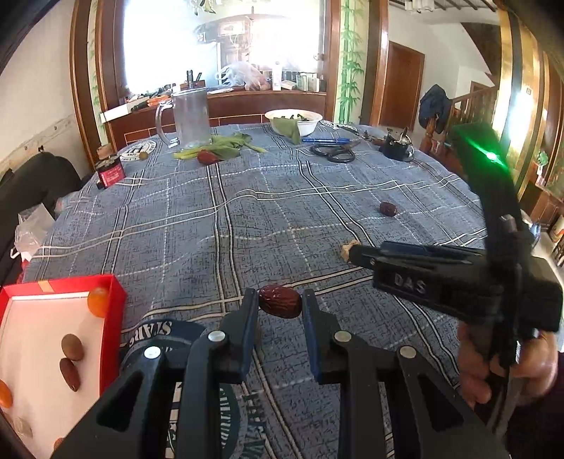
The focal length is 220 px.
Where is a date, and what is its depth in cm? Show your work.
Location: (280, 306)
Opposite edges: (276, 316), (283, 286)
Size in the image = √((283 - 276)² + (316 - 286)²) = 31 px
Actual size ≈ 1.8 cm
Depth = focal length × actual size / size in the image = 220 × 1.8 / 31 = 12.8 cm
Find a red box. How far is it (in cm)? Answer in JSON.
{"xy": [116, 300], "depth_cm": 14.8}
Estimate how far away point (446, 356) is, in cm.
12.7
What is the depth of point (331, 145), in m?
0.454
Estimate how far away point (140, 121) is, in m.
0.809
